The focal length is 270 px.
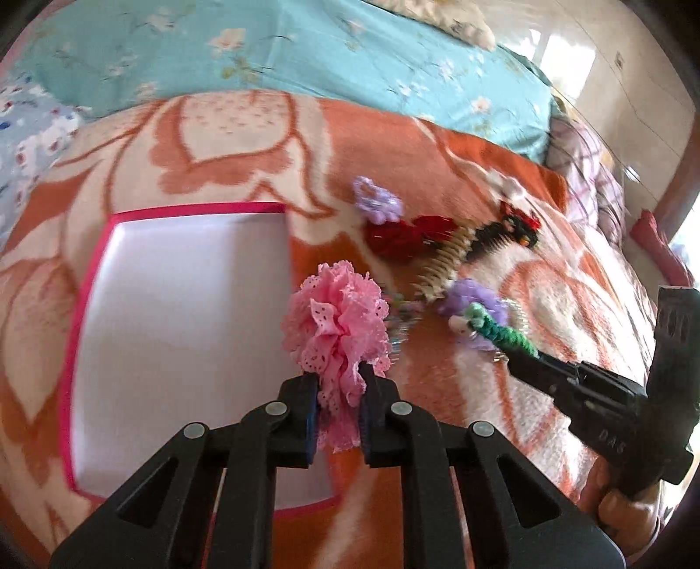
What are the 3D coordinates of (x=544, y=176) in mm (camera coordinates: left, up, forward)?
(-614, 322, 568)

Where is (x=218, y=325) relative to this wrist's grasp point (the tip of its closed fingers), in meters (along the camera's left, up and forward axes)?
(0.103, 0.000, 0.088)

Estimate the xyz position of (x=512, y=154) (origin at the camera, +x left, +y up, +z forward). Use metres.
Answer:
(-0.474, 0.355, 0.548)

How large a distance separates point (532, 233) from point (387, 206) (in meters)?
0.267

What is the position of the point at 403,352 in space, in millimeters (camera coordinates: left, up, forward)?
(-63, -62, 243)

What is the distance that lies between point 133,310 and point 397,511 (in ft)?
0.941

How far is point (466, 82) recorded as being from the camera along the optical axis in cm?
44.9

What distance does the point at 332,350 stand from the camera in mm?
103

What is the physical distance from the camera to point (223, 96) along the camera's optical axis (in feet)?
1.159

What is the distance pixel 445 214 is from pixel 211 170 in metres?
0.346

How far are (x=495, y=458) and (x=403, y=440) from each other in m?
0.028

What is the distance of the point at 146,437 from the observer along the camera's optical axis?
0.143 metres

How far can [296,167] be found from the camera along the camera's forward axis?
37.7 cm

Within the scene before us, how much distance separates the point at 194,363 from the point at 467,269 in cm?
31.8

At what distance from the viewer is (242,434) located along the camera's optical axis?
0.065 m

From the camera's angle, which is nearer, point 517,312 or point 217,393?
point 217,393

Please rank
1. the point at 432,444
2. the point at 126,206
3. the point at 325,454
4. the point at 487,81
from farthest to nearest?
1. the point at 487,81
2. the point at 126,206
3. the point at 325,454
4. the point at 432,444

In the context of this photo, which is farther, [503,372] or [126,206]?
[126,206]

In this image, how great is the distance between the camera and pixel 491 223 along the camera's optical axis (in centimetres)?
33.9

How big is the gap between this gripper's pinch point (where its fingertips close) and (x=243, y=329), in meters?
0.122

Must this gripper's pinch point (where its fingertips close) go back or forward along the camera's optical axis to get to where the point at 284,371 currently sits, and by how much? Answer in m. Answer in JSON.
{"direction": "forward", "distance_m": 0.077}

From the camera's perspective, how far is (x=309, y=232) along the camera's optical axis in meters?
0.327

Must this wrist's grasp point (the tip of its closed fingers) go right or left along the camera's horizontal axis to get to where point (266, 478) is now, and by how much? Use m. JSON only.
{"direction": "left", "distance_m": 0.017}

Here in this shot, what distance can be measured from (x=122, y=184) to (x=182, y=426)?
341mm

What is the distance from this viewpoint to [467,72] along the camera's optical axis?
430 mm

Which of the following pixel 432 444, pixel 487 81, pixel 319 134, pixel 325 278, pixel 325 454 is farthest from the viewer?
pixel 487 81

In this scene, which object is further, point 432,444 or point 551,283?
point 551,283
